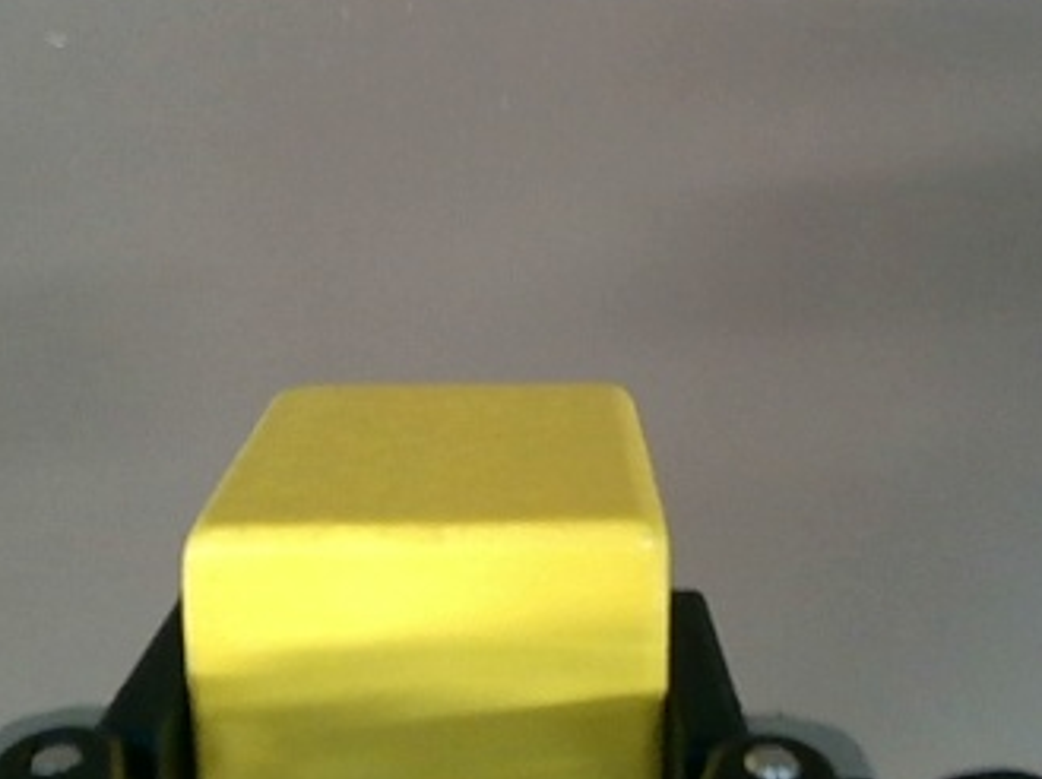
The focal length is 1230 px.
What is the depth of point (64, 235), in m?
0.44
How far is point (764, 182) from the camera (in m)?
0.45
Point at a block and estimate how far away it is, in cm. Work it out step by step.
Position in the image: (422, 568)
Opposite edges: (188, 669), (666, 669)
Apparent size = 666 - 188 = 478 px
Real size ~ 5.0 cm
Distance = focal length * real size / apparent size = 1230 * 5.0 / 478 = 12.9 cm
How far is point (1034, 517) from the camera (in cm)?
49.8
